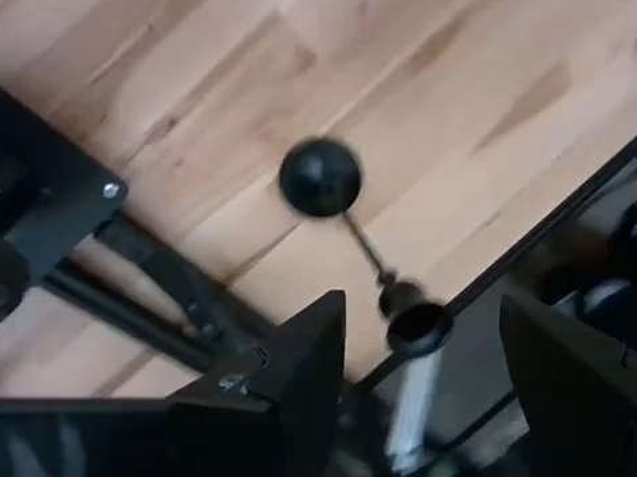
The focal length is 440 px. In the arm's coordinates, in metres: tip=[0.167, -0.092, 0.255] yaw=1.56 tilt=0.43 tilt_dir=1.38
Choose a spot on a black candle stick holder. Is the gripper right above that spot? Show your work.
Black candle stick holder: at (321, 170)
Where the gripper would land: (252, 135)
Offset right in the picture ~ 0.048 m
Offset up in the picture ~ -0.030 m
Picture right, in the arm's axes = (cos(yaw), sin(yaw)) = (cos(1.56), sin(1.56)) = (0.011, 1.000)
Picture up, in the arm's axes = (-sin(yaw), cos(yaw)) = (-1.000, 0.011)
Move = offset right * picture right + offset up * picture up = 0.048 * (0.011, 1.000) + (-0.030) * (-1.000, 0.011) = (0.031, 0.048) m
New position = tip + move = (0.167, -0.092) + (0.031, 0.048) = (0.198, -0.044) m
Distance to move = sqrt(0.031**2 + 0.048**2) = 0.057 m
Lined up (within 0.02 m)? 0.057 >= 0.02, so no
